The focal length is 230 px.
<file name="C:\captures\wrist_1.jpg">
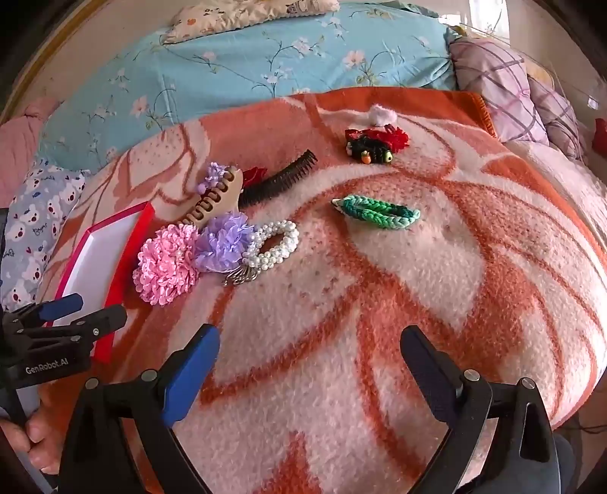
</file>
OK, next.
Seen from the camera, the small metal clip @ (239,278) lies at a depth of 21.3 centimetres.
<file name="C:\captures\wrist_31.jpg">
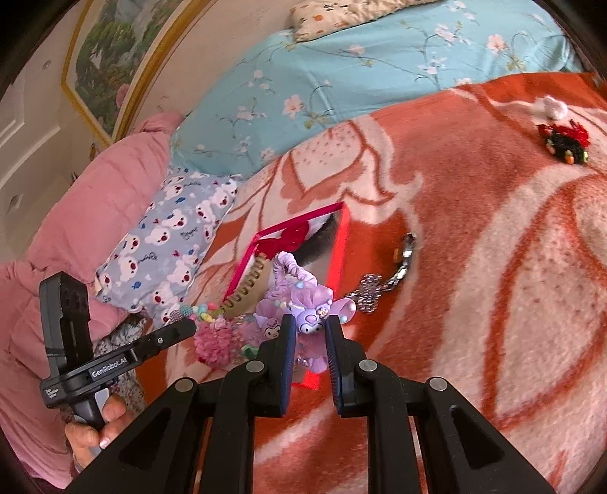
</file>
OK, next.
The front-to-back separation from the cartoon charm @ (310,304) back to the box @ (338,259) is 18.5 centimetres.
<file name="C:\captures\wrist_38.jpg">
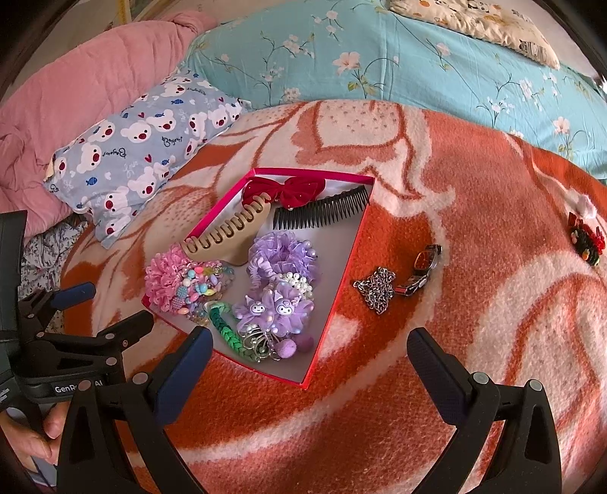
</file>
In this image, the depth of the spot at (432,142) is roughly 38.7 centimetres.
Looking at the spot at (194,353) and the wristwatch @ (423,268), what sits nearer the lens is the spot at (194,353).
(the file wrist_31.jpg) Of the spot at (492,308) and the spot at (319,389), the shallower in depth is the spot at (492,308).
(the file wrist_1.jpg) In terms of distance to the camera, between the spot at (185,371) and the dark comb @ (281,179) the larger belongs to the dark comb @ (281,179).
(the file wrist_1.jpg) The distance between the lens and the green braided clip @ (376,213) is 22.9 centimetres.
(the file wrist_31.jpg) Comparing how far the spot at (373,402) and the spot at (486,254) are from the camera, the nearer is the spot at (373,402).
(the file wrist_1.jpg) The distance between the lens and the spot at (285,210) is 27.8 centimetres.
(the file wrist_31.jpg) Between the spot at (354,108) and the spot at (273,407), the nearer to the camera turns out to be the spot at (273,407).
